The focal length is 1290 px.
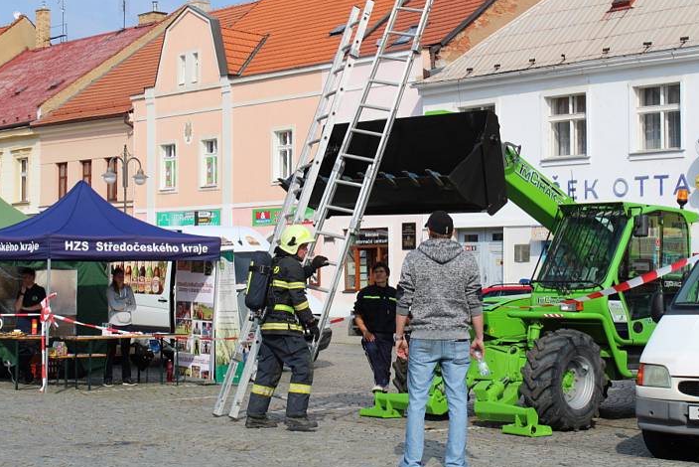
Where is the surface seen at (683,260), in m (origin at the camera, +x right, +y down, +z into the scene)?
(3.77, 0.31, 14.49)

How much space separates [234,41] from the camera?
40610mm

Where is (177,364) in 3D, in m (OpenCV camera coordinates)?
(-2.49, 1.89, 18.64)

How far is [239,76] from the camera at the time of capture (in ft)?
129

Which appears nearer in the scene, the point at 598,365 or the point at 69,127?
the point at 598,365

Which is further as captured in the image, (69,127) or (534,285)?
(69,127)

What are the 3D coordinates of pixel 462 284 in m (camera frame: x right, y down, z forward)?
(0.86, 0.39, 9.81)

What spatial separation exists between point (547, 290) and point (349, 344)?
15.9 m

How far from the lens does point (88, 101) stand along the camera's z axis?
47.4 metres

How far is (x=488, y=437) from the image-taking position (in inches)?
481

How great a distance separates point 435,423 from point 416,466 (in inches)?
157

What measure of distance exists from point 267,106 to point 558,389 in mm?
26762

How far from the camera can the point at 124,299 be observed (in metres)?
19.2

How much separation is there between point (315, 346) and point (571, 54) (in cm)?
1869

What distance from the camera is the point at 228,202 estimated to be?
131 feet

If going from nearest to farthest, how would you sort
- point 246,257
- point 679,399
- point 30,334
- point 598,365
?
point 679,399, point 598,365, point 30,334, point 246,257

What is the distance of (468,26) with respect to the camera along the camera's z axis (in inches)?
1352

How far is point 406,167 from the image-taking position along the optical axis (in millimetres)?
13758

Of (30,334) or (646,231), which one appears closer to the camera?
(646,231)

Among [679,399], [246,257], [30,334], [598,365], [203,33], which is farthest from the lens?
[203,33]

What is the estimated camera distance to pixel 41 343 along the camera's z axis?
1798 centimetres

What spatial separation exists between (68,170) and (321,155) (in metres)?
34.8

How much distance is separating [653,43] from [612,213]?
15763 millimetres
